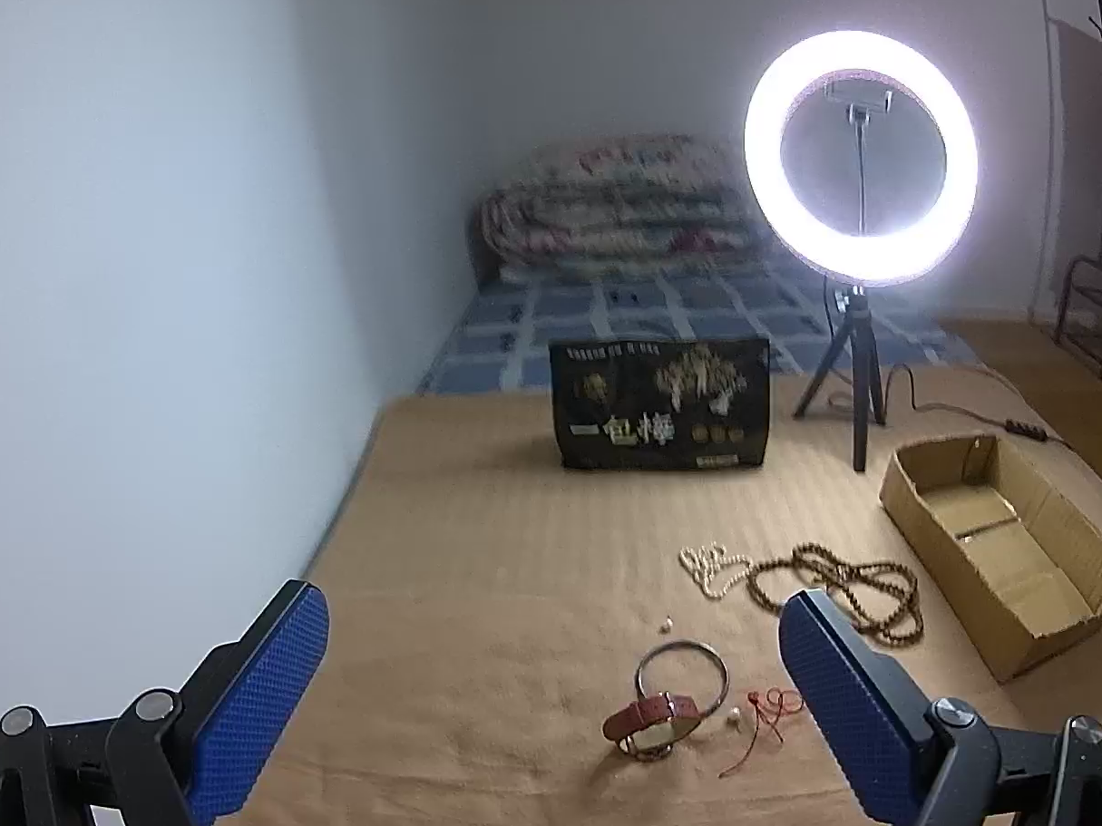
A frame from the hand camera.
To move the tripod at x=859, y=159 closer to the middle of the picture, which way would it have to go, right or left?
left

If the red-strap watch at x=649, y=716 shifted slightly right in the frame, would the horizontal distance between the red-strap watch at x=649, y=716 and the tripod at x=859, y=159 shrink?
yes

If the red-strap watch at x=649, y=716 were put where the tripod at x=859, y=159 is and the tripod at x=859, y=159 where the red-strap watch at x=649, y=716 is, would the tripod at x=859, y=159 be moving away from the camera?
no

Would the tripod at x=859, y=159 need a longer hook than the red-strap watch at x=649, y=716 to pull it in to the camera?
yes

